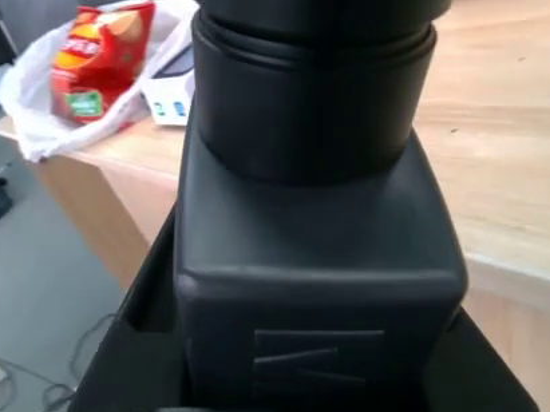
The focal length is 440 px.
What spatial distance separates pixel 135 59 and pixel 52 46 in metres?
0.163

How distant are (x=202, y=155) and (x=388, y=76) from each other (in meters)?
0.030

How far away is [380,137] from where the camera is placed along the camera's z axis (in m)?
0.065

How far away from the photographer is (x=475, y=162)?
25.6 cm

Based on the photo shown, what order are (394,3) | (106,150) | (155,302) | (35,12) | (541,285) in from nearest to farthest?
(394,3) → (155,302) → (541,285) → (106,150) → (35,12)

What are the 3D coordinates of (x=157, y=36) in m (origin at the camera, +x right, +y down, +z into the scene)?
(-0.184, -0.263, 0.678)

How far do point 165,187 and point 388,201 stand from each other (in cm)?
37.4

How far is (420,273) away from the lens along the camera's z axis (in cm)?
5.9

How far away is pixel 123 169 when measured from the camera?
50.0cm

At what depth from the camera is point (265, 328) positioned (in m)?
0.060

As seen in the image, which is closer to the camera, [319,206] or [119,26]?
[319,206]

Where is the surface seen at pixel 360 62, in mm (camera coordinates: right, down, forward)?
(11, -18, 56)

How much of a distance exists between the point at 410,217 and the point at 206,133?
34mm

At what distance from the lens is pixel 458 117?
0.301 metres

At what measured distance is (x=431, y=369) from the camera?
0.075m

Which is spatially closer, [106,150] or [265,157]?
[265,157]

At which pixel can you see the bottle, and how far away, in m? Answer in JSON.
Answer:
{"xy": [315, 232], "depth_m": 0.061}

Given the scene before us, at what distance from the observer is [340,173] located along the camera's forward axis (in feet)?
0.217
